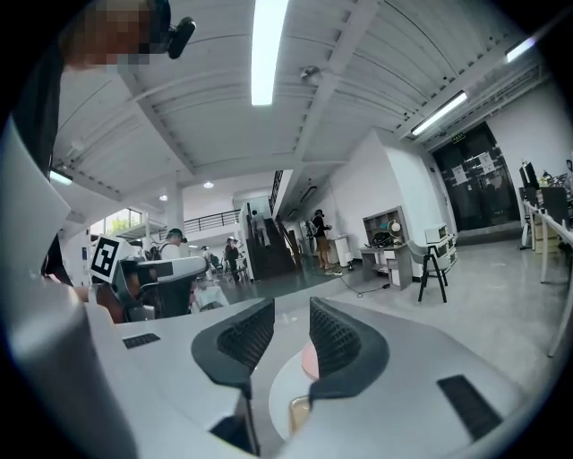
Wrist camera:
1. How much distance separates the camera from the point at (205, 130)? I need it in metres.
about 1.596 metres
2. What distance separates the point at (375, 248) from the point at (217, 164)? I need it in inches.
about 138.0 inches
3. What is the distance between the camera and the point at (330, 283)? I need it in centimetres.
about 264.8 centimetres
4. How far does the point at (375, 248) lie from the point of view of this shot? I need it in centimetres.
about 229.3 centimetres
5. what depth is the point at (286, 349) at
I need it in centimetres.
about 136.2 centimetres
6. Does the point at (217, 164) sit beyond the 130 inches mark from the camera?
no
